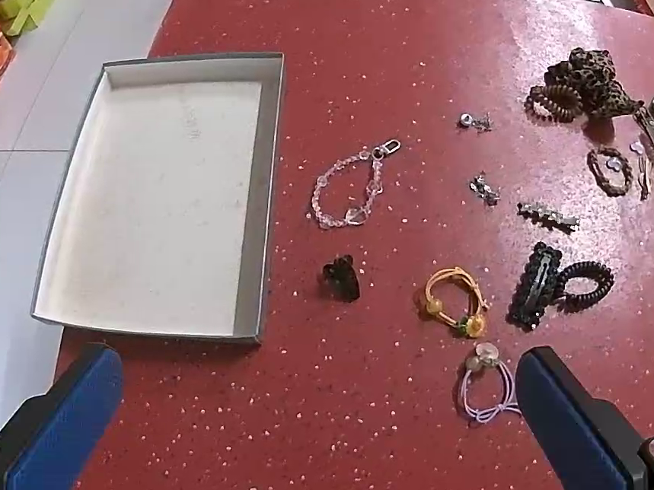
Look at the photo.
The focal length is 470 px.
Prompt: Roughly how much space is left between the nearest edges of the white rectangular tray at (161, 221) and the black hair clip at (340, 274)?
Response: 5.1 centimeters

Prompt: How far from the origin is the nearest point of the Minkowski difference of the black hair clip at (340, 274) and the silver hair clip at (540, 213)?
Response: 16.6 centimeters

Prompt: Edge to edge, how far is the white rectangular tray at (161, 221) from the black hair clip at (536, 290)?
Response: 20.7 centimeters

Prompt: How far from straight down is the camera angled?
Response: 22 deg

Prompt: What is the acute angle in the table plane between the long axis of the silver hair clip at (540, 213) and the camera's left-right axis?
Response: 25 deg

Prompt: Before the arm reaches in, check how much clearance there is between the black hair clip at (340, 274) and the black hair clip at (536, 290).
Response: 12.8 centimeters

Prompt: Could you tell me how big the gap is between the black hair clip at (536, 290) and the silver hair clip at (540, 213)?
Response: 2.3 centimeters

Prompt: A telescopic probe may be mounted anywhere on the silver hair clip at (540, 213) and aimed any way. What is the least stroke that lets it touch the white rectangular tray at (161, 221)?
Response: 23.0 centimeters

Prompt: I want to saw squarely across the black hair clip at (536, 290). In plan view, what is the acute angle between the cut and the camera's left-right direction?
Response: 33 deg

